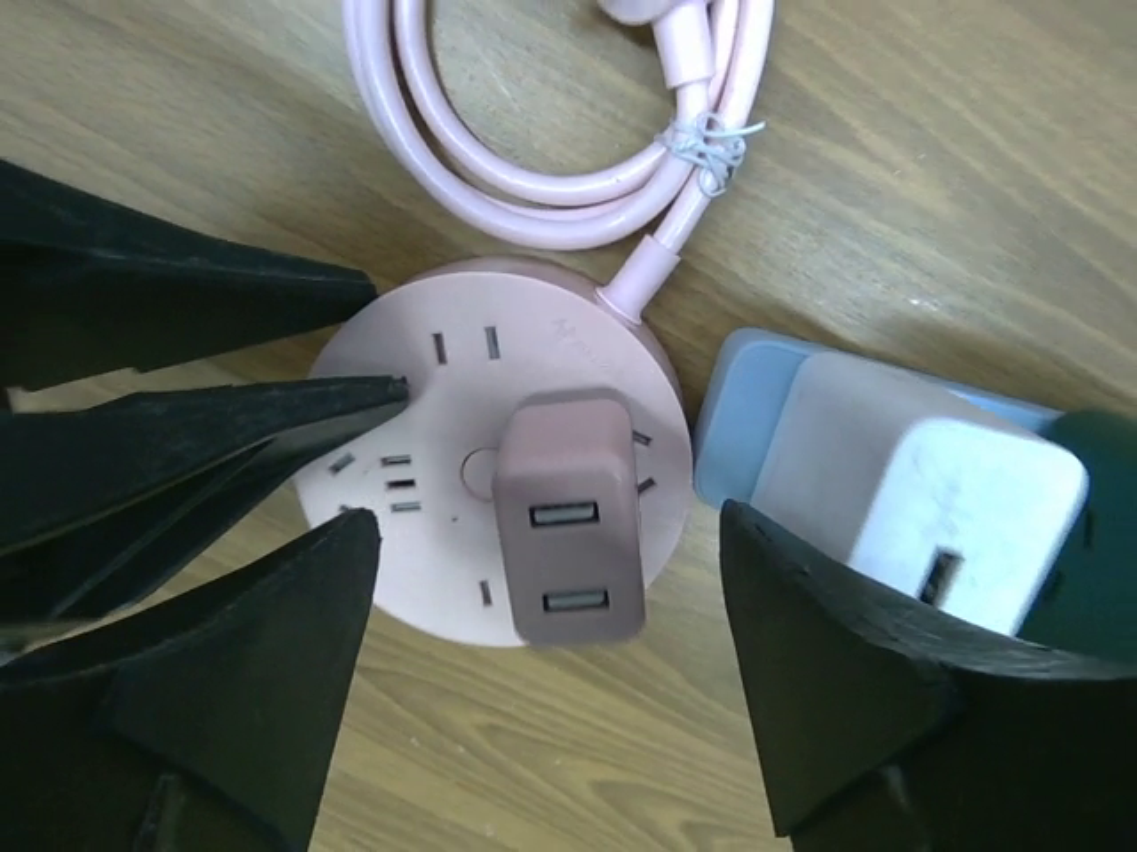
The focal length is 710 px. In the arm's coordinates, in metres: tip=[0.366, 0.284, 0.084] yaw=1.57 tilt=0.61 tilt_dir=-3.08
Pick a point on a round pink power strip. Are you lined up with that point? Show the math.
Round pink power strip: pixel (484, 336)
Where the gripper would land if it went straight down: (547, 521)
Offset right in the picture ≈ -0.016 m
Offset up in the picture ≈ 0.035 m
Picture right, in the arm's axes = (cos(yaw), sin(yaw)) = (cos(1.57), sin(1.57)) = (0.001, 1.000)
Picture up, in the arm's axes = (-sin(yaw), cos(yaw)) = (-1.000, 0.001)
Move = offset right × picture right + offset up × picture up = -0.016 × (0.001, 1.000) + 0.035 × (-1.000, 0.001) = (-0.035, -0.016) m
Target = tip + move = (0.366, 0.284) + (-0.035, -0.016) = (0.331, 0.268) m
Distance to move = √((-0.035)² + (-0.016)²) = 0.038 m
Lined up (within 0.02 m)? 0.038 ≥ 0.02, so no
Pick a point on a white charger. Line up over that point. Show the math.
White charger: pixel (914, 487)
Where the gripper would land if it went straight down: (547, 521)
Offset right in the picture ≈ 0.063 m
Offset up in the picture ≈ 0.017 m
Picture right, in the arm's axes = (cos(yaw), sin(yaw)) = (cos(1.57), sin(1.57)) = (0.001, 1.000)
Picture up, in the arm's axes = (-sin(yaw), cos(yaw)) = (-1.000, 0.001)
Move = offset right × picture right + offset up × picture up = 0.063 × (0.001, 1.000) + 0.017 × (-1.000, 0.001) = (-0.017, 0.063) m
Target = tip + move = (0.366, 0.284) + (-0.017, 0.063) = (0.349, 0.347) m
Distance to move = √((-0.017)² + 0.063²) = 0.065 m
Already lined up (within 0.02 m)? 0.065 ≥ 0.02, so no
